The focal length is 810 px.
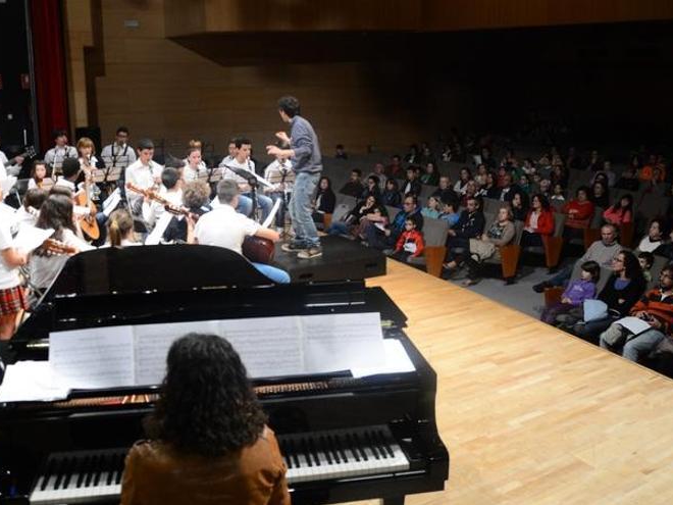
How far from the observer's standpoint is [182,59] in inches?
521

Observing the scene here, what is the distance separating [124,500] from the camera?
2001 mm

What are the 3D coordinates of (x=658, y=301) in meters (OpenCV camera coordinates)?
(2.25, 0.34, 5.55)

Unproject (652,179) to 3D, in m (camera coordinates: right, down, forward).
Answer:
(3.61, -0.84, 9.08)

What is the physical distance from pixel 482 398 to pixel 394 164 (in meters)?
6.50

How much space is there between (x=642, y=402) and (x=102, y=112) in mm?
10270

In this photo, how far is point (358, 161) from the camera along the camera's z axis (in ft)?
40.4

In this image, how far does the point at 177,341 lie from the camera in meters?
1.95

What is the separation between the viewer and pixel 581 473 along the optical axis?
3.79m

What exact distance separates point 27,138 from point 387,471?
35.5ft

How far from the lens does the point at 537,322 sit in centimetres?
575

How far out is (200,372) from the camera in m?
1.90

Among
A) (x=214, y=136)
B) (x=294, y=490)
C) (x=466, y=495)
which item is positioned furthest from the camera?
(x=214, y=136)

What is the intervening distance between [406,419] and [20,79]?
10.8 meters

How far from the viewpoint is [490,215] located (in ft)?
26.3

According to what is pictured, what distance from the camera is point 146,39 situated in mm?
12835

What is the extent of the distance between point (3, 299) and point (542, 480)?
2.88 metres

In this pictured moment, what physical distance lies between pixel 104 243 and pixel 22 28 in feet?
19.7

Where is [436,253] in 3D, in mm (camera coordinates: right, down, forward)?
(931, 9, 7441)

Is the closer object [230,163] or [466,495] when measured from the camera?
[466,495]

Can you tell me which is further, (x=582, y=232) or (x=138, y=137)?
(x=138, y=137)

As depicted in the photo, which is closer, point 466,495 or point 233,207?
point 466,495

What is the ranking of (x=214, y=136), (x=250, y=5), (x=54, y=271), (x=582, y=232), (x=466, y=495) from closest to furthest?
(x=466, y=495) < (x=54, y=271) < (x=582, y=232) < (x=250, y=5) < (x=214, y=136)
